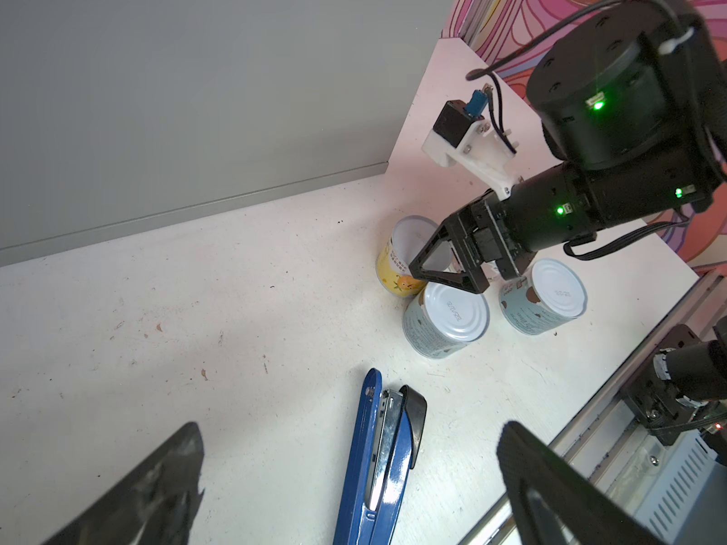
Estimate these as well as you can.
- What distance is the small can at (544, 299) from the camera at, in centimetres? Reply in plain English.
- The small can at (544, 299) sits 35.5 cm from the camera.
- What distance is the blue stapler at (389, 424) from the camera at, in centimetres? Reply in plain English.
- The blue stapler at (389, 424) sits 28.7 cm from the camera.
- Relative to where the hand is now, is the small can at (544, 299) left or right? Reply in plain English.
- In the photo, the small can at (544, 299) is found to the right of the gripper.
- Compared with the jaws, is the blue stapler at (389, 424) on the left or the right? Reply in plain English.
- In this image, the blue stapler at (389, 424) sits on the gripper's right.
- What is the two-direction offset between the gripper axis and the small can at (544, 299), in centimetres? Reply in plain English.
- The in-plane displacement from the gripper axis to the small can at (544, 299) amounts to 22.7 cm to the right and 10.4 cm down.
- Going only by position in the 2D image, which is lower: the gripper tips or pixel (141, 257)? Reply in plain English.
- The gripper tips are lower in the 2D image.
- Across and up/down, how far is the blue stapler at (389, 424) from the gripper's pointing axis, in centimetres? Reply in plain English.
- The sideways and vertical offset from the gripper's axis to the blue stapler at (389, 424) is 3.8 cm to the right and 16.5 cm down.
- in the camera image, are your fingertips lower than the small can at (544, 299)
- Yes.
